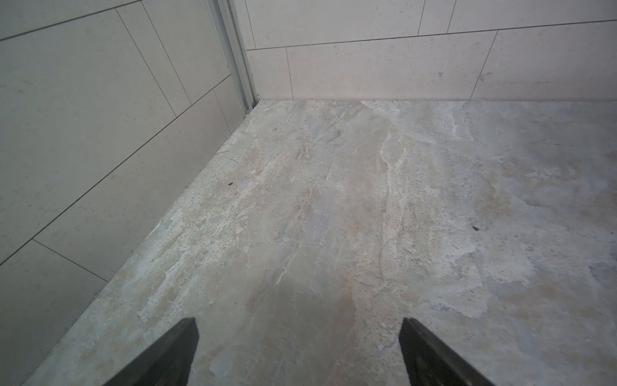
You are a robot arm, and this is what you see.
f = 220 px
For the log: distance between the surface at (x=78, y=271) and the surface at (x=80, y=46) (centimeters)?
20.7cm.
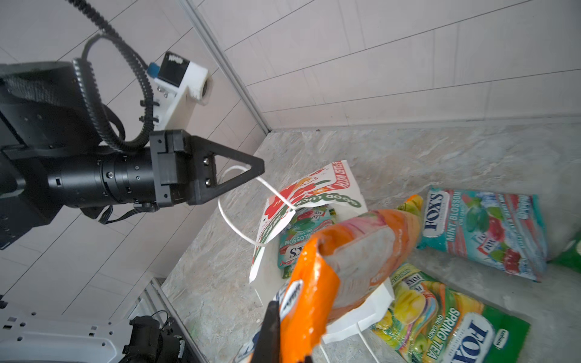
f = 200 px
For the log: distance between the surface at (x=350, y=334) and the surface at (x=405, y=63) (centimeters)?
53.7cm.
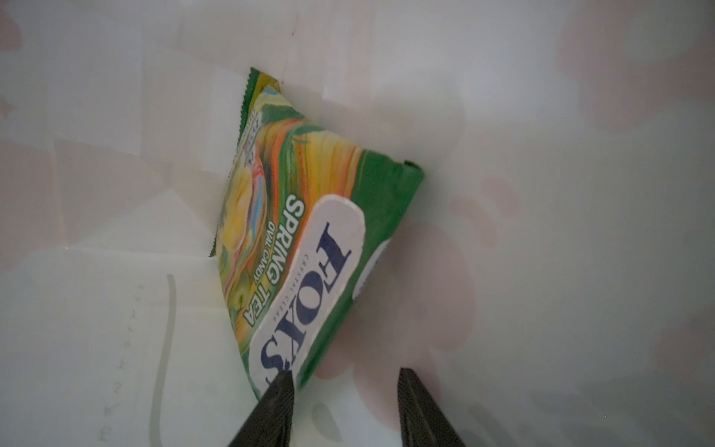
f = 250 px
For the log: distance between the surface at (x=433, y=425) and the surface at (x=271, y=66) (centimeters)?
18.1cm.
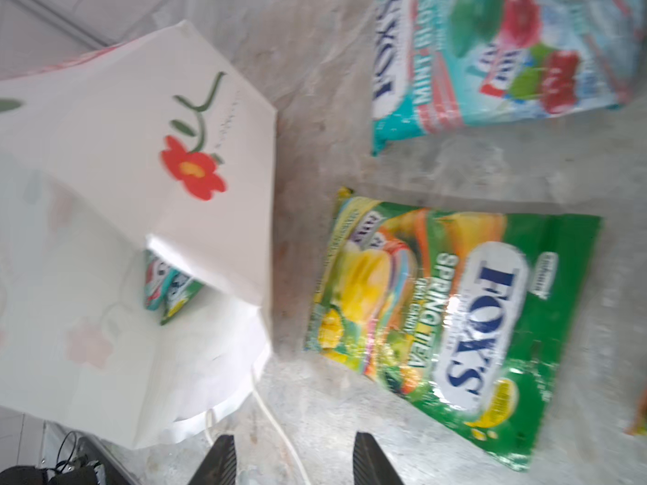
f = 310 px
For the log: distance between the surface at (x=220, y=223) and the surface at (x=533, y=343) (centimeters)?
18.7cm.
